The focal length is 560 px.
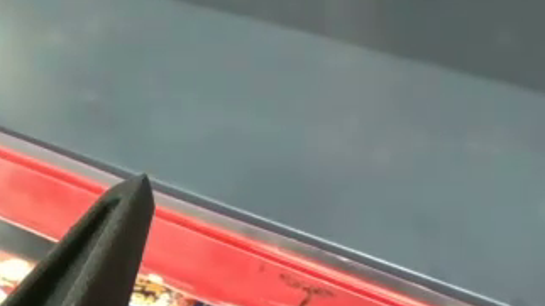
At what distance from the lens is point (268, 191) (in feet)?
0.932

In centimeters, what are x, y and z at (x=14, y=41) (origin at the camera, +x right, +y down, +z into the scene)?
(-16.1, -6.9, 37.5)

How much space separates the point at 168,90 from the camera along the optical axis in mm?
341

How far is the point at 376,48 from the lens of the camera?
1.189ft

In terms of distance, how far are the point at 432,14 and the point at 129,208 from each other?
32.3 cm

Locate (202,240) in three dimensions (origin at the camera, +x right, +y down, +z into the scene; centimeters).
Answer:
(-3.5, 4.5, 28.0)

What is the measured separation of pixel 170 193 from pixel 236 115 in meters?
0.065

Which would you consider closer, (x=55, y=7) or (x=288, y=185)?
(x=288, y=185)

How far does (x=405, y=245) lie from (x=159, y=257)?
13.0cm

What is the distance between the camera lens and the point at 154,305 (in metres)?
0.505

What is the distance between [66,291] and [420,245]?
0.191 meters

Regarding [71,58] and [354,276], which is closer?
[354,276]

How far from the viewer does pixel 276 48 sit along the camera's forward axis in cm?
36.6

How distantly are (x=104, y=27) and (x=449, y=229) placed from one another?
0.855ft

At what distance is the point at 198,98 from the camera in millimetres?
335

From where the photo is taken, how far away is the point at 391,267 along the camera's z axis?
242 mm

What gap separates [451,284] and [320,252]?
0.200 feet

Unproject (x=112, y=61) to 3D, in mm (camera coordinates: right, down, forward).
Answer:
(-97, -55, 361)

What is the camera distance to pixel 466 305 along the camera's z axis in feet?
0.745

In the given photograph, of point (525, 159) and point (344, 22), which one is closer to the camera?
point (525, 159)

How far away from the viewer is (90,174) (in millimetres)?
293
